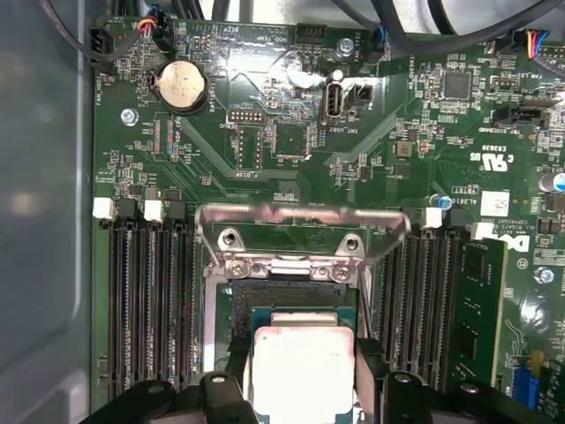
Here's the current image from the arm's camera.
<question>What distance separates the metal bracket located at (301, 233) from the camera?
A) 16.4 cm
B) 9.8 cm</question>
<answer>A)</answer>
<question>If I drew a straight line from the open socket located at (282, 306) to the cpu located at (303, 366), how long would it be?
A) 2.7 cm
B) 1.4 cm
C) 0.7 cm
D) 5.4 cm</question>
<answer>A)</answer>
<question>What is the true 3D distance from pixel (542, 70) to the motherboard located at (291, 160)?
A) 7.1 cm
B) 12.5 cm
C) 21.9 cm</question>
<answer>B)</answer>
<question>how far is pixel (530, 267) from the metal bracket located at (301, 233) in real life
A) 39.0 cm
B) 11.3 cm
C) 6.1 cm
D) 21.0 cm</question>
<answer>B)</answer>
